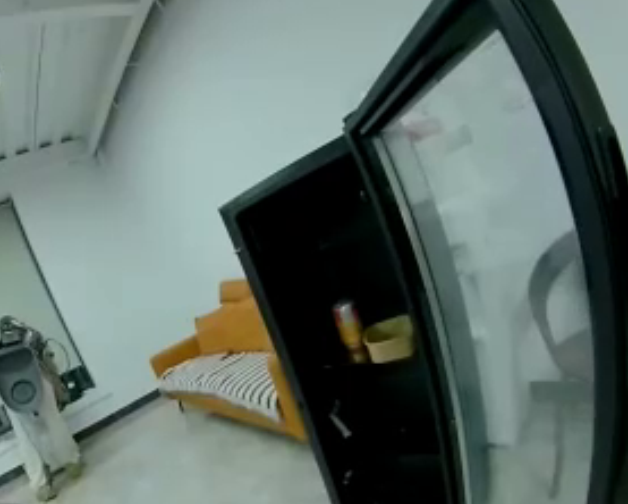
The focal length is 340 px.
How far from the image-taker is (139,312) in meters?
3.114

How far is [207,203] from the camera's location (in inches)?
88.78

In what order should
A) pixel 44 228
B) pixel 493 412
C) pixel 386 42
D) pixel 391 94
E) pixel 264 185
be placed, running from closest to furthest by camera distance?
pixel 391 94 → pixel 493 412 → pixel 264 185 → pixel 386 42 → pixel 44 228

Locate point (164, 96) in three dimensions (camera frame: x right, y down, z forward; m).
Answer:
(-0.963, -1.132, 2.232)

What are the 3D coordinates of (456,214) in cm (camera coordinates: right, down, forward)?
(17.9, -5.0, 45.1)

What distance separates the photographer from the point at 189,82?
203.0 cm

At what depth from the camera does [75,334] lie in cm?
264.6

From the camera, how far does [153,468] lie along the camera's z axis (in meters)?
1.583

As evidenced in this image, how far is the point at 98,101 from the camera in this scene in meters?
2.702

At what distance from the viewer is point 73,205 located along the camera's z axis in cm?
297.1

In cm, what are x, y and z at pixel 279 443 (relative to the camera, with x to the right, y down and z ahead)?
(-13.1, 96.8, 157.5)

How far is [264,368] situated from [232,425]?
609mm

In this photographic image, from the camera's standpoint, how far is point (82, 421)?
239.9cm

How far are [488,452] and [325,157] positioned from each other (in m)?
0.581

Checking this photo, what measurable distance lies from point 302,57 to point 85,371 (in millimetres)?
3139

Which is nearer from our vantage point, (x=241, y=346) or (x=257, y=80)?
(x=257, y=80)

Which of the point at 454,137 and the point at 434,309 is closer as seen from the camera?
the point at 454,137

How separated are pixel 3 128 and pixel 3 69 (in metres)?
0.752

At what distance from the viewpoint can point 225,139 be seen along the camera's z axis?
6.505 ft

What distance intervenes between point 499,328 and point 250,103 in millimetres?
1677

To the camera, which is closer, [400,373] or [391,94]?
[391,94]

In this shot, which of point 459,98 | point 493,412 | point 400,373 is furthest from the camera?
point 400,373

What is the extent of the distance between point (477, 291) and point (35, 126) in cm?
361.2
